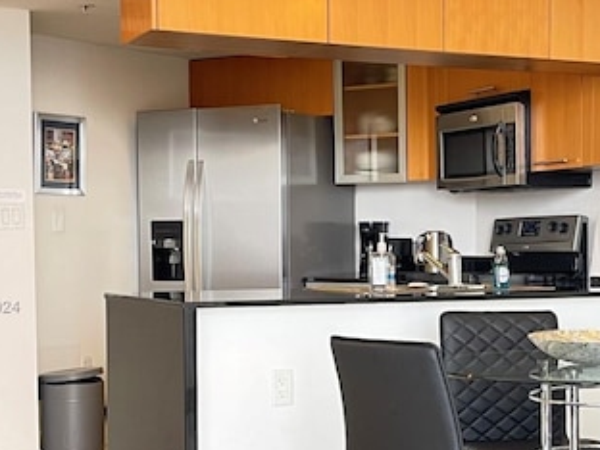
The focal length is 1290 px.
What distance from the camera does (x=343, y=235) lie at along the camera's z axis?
7222 millimetres

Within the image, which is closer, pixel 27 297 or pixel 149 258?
pixel 27 297

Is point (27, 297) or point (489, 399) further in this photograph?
point (27, 297)

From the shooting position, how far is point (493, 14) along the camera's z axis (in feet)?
16.3

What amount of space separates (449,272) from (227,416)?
6.60 ft

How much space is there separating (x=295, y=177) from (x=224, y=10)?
2.59m

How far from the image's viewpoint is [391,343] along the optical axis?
120 inches

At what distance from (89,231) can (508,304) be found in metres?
3.26

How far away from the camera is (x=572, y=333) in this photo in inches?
132

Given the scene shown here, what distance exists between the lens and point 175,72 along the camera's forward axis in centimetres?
769

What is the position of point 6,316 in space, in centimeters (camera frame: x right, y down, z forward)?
(-137, 43, 612)

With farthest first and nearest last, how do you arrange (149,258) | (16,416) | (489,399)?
(149,258) → (16,416) → (489,399)

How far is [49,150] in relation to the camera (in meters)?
7.14

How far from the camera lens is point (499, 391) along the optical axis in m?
4.15

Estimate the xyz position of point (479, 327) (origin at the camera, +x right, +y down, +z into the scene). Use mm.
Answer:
(592, 338, 4206)

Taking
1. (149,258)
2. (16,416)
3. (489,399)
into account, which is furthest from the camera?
(149,258)

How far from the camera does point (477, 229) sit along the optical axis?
7188mm

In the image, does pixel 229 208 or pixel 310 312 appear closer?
pixel 310 312

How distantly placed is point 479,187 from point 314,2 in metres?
2.09

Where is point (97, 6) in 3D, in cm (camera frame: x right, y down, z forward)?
(-93, -100, 612)

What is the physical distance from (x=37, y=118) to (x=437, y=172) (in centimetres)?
217

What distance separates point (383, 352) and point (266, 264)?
3.88m

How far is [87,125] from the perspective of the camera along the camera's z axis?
287 inches
